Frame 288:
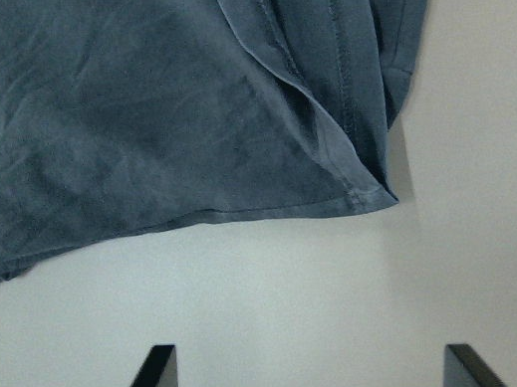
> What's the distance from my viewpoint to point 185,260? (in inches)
About 11.6 inches.
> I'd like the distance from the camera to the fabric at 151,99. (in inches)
About 11.2 inches.
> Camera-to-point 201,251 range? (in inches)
About 11.5 inches.
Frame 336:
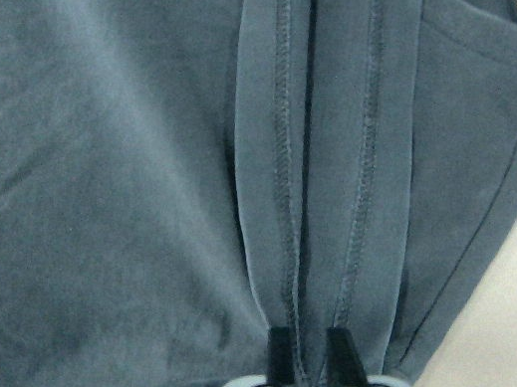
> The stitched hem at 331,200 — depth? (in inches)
About 8.1 inches.
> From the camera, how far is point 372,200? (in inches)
About 8.0 inches.
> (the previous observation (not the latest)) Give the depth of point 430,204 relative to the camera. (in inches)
About 10.1 inches.
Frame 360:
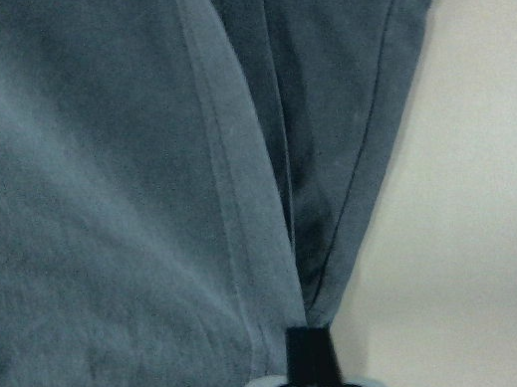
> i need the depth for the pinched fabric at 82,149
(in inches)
About 8.0 inches.
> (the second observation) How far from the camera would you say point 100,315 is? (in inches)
About 9.0 inches.
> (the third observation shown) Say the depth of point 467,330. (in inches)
About 8.4 inches.
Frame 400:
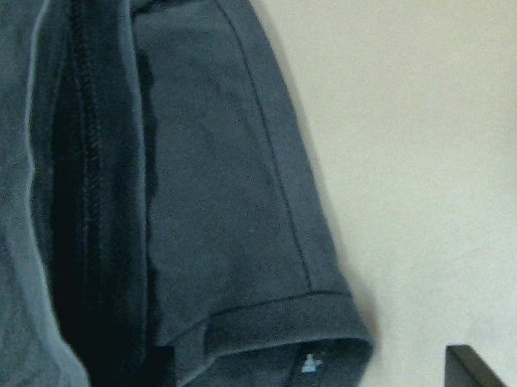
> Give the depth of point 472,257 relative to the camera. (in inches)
About 8.1 inches.
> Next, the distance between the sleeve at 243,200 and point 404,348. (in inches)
About 4.0 inches.
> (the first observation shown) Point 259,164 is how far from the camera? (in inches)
About 10.9 inches.
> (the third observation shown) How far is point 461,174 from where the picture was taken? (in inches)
About 8.1 inches.
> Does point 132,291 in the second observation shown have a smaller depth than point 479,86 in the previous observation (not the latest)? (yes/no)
No.
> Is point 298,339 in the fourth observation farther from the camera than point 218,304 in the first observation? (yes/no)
No.
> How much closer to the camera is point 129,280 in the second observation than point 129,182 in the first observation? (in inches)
2.9 inches.
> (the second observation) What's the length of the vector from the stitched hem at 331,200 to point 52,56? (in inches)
About 6.1 inches.
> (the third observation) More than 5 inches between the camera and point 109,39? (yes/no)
Yes.
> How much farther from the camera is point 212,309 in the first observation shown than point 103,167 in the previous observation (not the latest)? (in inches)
3.4 inches.
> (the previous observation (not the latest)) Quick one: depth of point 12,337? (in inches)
About 8.5 inches.
